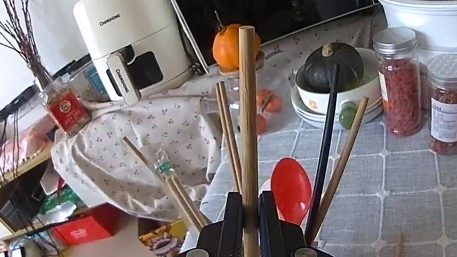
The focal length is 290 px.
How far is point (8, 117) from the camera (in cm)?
75.9
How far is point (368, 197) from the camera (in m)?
0.32
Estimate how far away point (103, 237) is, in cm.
89.9
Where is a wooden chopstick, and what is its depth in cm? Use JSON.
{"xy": [249, 202], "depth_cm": 11.7}
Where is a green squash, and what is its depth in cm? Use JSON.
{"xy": [320, 63], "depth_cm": 42.4}
